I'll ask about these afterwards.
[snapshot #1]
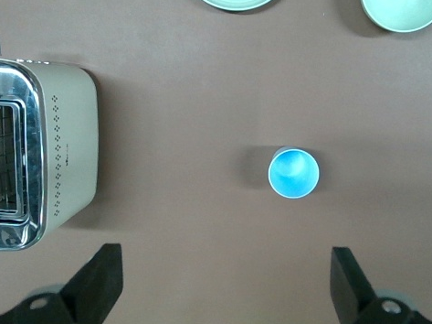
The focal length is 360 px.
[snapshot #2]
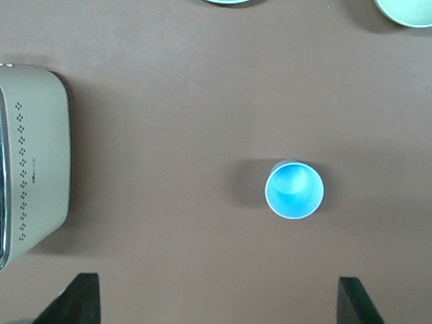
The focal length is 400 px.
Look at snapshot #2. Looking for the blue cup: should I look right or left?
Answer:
right
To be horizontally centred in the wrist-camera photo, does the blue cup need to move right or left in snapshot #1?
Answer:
left
